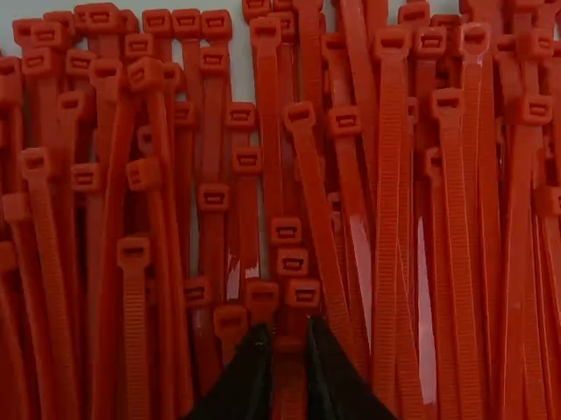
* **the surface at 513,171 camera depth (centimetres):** 9.8
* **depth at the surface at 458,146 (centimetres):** 9.6
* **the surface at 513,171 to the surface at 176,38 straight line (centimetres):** 11.2
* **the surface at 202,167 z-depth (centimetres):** 10.2
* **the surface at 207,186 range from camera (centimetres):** 9.9
